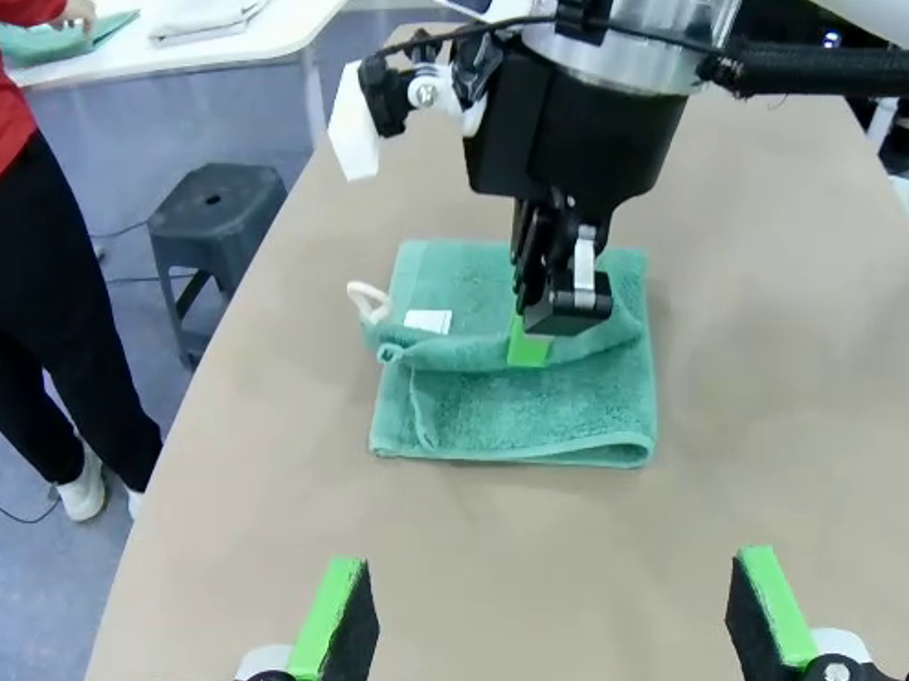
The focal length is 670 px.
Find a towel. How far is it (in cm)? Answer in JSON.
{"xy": [518, 388], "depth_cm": 42.9}
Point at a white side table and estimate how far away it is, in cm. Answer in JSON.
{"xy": [316, 13], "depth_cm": 86.5}
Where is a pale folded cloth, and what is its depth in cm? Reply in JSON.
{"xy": [206, 13], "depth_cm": 85.8}
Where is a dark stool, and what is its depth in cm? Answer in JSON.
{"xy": [213, 213], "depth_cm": 123.3}
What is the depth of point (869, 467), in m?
0.413
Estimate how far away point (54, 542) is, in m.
1.198
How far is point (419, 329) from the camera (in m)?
0.434
